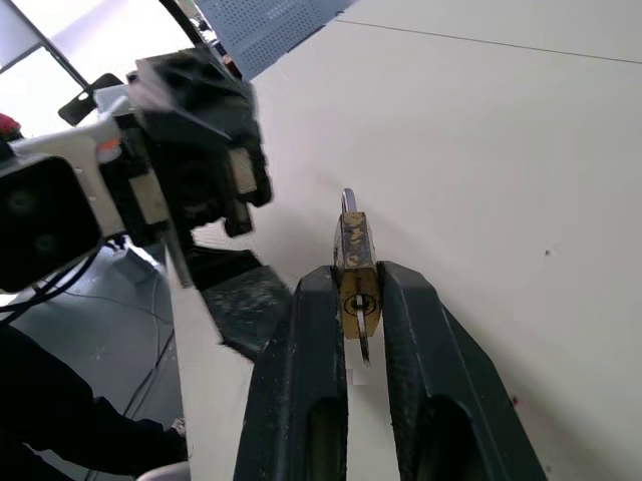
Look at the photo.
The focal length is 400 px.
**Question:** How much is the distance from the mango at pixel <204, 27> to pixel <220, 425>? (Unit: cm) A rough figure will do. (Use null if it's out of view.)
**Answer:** null

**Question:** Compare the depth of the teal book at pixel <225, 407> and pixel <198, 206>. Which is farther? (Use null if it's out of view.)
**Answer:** null

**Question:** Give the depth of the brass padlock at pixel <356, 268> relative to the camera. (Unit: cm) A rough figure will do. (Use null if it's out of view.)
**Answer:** 9 cm

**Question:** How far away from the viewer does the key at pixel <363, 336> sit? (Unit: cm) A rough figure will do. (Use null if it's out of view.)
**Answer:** 10 cm

